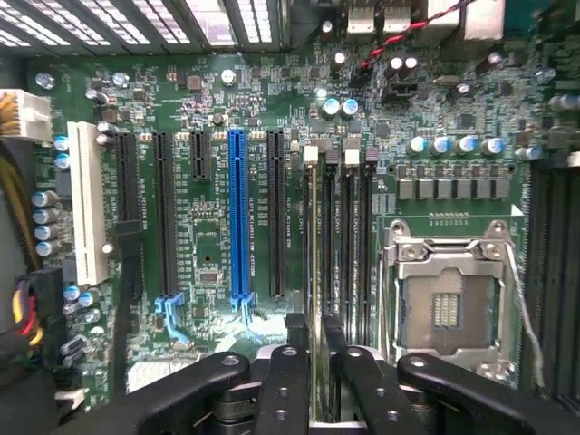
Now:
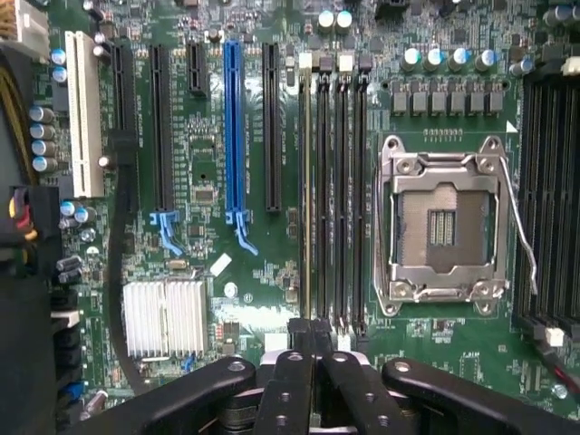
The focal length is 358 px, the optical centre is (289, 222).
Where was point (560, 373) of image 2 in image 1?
out of view
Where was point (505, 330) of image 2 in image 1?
hidden
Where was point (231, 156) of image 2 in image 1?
[236, 241]
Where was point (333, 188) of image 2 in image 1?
[338, 271]
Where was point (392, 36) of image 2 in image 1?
[399, 120]
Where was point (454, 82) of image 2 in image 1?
[460, 166]
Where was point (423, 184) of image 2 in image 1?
[428, 270]
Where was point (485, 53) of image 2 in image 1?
[491, 141]
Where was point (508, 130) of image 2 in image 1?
[514, 213]
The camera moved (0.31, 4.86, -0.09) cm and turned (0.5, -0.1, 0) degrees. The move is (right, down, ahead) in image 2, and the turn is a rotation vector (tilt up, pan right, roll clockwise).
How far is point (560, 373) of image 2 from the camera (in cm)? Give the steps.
In image 1: out of view, so can't triangulate
Depth ≈ 18.6 cm
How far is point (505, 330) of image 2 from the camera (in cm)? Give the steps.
In image 1: hidden, so can't triangulate
Depth ≈ 20.9 cm
